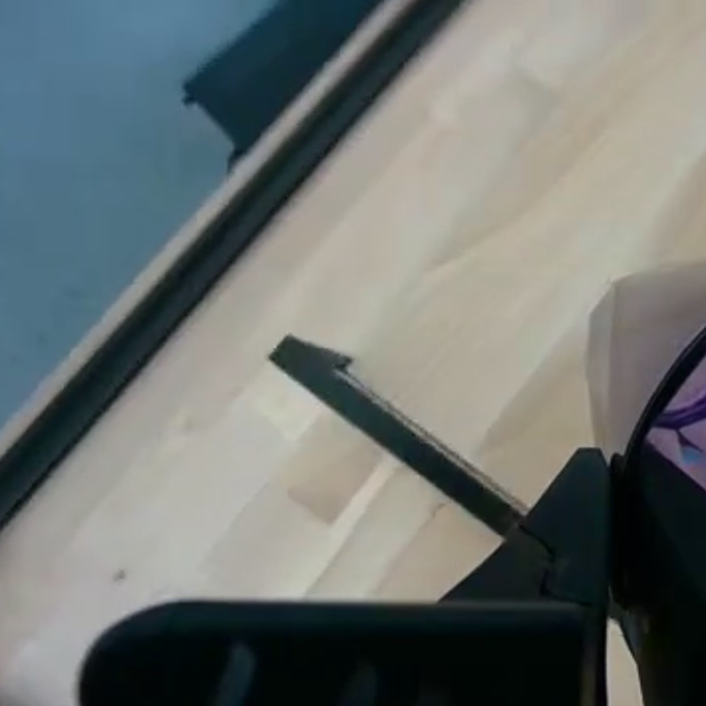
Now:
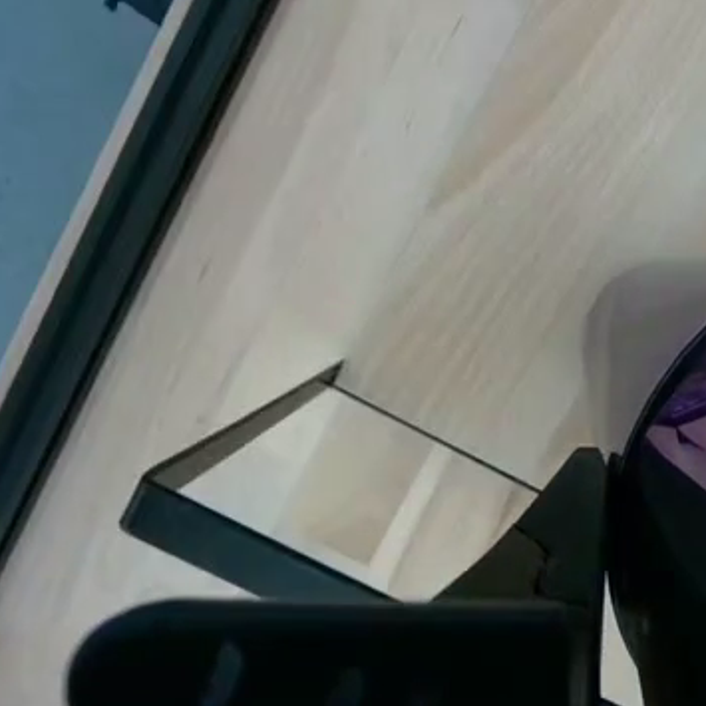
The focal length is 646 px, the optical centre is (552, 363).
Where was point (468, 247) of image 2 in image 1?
[454, 294]
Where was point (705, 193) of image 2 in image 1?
[611, 286]
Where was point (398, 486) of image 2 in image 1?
[367, 466]
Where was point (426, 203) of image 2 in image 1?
[432, 262]
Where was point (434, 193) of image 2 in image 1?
[438, 257]
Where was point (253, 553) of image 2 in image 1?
[335, 387]
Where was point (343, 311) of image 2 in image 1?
[354, 330]
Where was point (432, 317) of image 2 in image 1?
[422, 335]
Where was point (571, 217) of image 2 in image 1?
[524, 287]
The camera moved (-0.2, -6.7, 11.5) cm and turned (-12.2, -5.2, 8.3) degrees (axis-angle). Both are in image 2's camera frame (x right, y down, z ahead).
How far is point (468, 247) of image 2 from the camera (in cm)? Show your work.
In image 1: (454, 294)
Lens distortion: small
Corrected for the turn = (454, 294) rotated by (12.2, 5.2, -8.3) degrees = (491, 163)
Parallax in y = 163 - 247 = -84 px
Pixels from centre = 163 - 363 = -200 px
Depth = (focal length * move down - pixels from centre * move ahead) / parallax = (646 * (-6.7) - (-200) * 11.5) / (-84) = (-4328.2 - (-2300)) / (-84) = -2028.2 / (-84) = 24.1 cm
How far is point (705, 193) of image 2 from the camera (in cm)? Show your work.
In image 1: (611, 286)
Lens distortion: small
Corrected for the turn = (611, 286) rotated by (12.2, 5.2, -8.3) degrees = (652, 126)
Parallax in y = 126 - 193 = -67 px
Pixels from centre = 126 - 363 = -237 px
Depth = (focal length * move down - pixels from centre * move ahead) / parallax = (646 * (-6.7) - (-237) * 11.5) / (-67) = (-4328.2 - (-2725.5)) / (-67) = -1602.7 / (-67) = 23.9 cm
